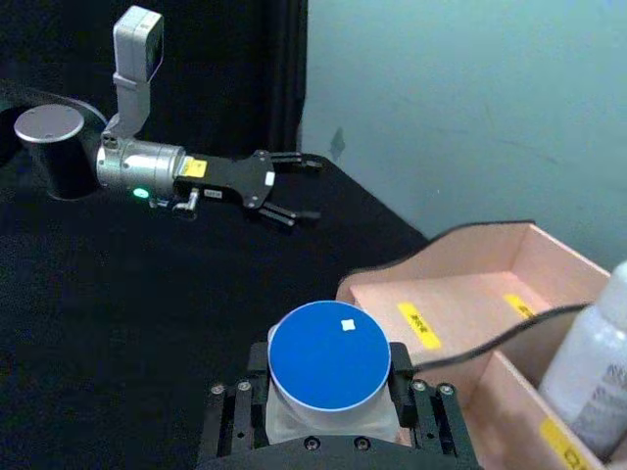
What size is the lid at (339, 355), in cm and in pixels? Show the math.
True size ≈ 4.5 cm
Edge pixels: (268, 355), (390, 355)
Apparent size = 390 − 268 = 122 px
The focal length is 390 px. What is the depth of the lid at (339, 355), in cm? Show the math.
Depth = focal length × true size / apparent size = 390 × 4.5 / 122 = 14.4 cm
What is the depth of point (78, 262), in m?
0.467
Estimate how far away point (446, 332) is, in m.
0.297
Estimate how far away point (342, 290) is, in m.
0.339
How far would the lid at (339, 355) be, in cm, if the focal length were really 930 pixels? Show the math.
Depth = focal length × true size / apparent size = 930 × 4.5 / 122 = 34.3 cm
